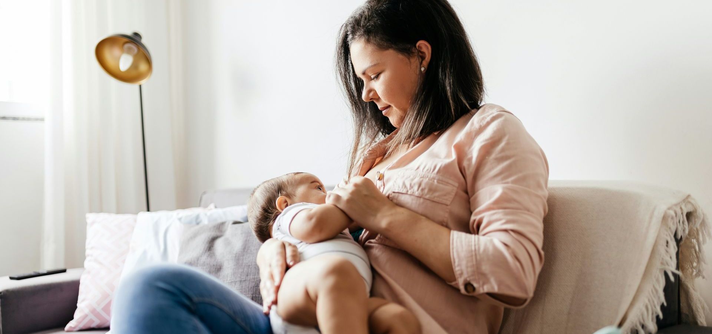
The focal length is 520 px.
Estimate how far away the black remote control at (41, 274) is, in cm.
182.4
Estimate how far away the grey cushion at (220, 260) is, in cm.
159.7
